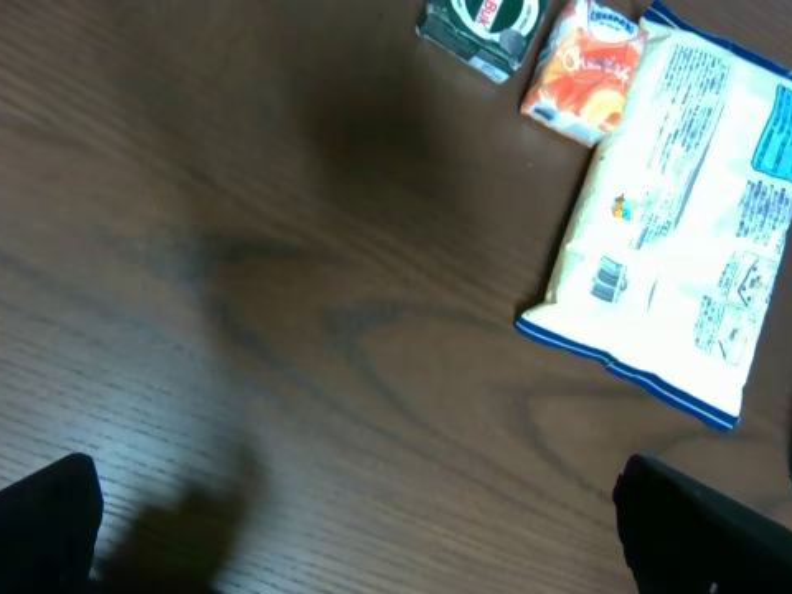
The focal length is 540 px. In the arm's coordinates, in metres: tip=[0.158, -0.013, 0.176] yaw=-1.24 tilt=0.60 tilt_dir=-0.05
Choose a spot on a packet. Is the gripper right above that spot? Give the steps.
Packet: at (593, 50)
Where the gripper would land: (260, 396)
Gap right in the image ≈ 0.177 m
Gap up in the image ≈ 0.194 m
Image right, in the arm's axes = (cos(yaw), sin(yaw)) = (cos(-1.24), sin(-1.24)) = (0.325, -0.946)
Image up, in the arm's axes = (-sin(yaw), cos(yaw)) = (0.946, 0.325)
Move = gap right × image right + gap up × image up = 0.177 × (0.325, -0.946) + 0.194 × (0.946, 0.325) = (0.241, -0.104) m
New position = tip + move = (0.158, -0.013) + (0.241, -0.104) = (0.399, -0.117) m
Length of the move = √(0.241² + (-0.104)²) = 0.262 m
Lined up (within 0.02 m)? 0.262 ≥ 0.02, so no
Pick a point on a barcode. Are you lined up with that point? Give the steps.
Barcode: at (608, 282)
Where the gripper would land: (260, 396)
Gap right in the image ≈ 0.185 m
Gap up in the image ≈ 0.062 m
Image right, in the arm's axes = (cos(yaw), sin(yaw)) = (cos(-1.24), sin(-1.24)) = (0.325, -0.946)
Image up, in the arm's axes = (-sin(yaw), cos(yaw)) = (0.946, 0.325)
Move = gap right × image right + gap up × image up = 0.185 × (0.325, -0.946) + 0.062 × (0.946, 0.325) = (0.119, -0.155) m
New position = tip + move = (0.158, -0.013) + (0.119, -0.155) = (0.277, -0.168) m
Length of the move = √(0.119² + (-0.155)²) = 0.195 m
Lined up (within 0.02 m)? 0.195 ≥ 0.02, so no
